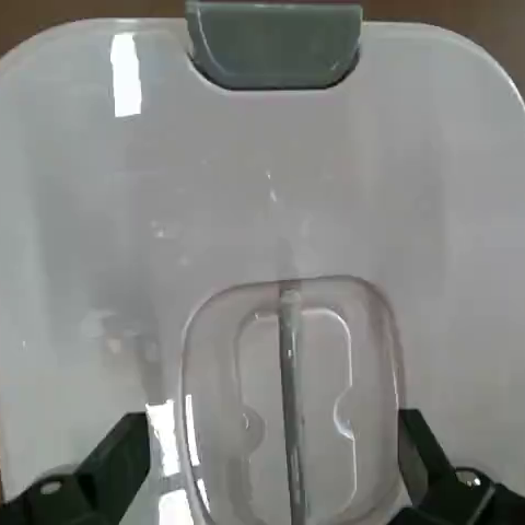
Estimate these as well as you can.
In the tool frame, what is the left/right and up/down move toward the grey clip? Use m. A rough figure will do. left: 0.01 metres, up: 0.13 metres
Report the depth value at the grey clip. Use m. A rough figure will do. 0.15 metres
